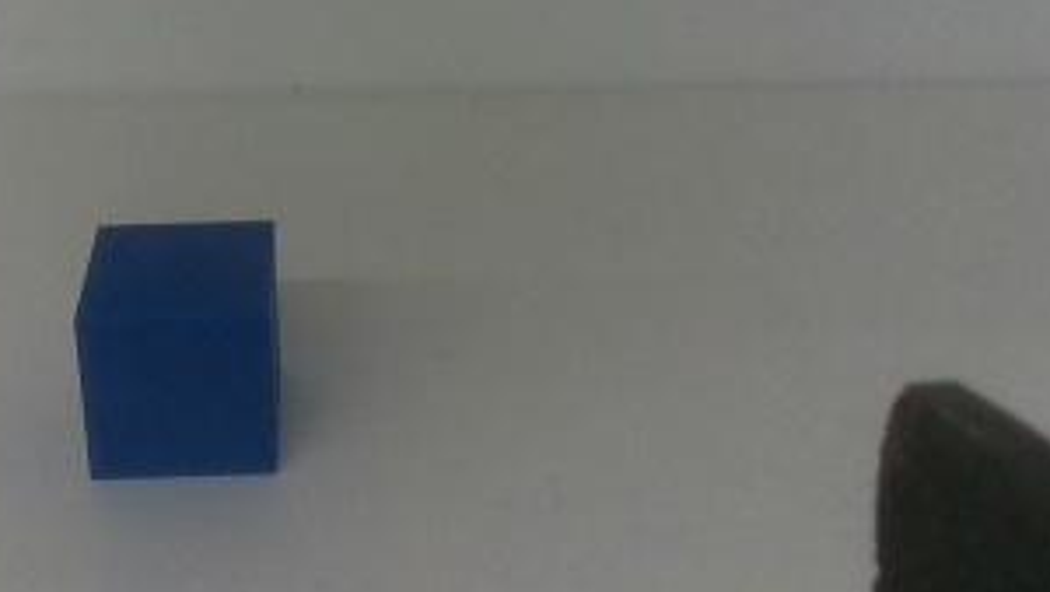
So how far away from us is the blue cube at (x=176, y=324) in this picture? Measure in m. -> roughly 0.403 metres
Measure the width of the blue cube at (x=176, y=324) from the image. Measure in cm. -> roughly 5.0 centimetres
